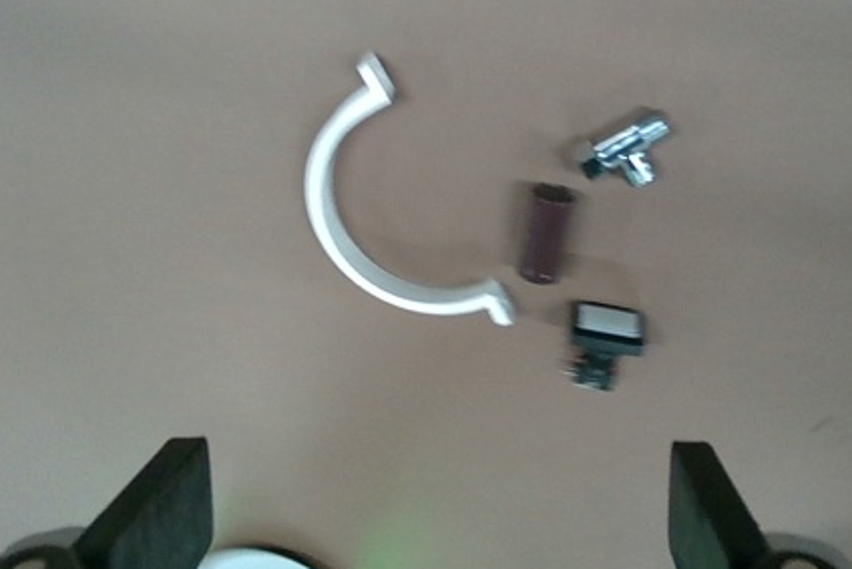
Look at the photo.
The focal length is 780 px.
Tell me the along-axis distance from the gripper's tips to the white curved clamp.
Around 37 centimeters forward.

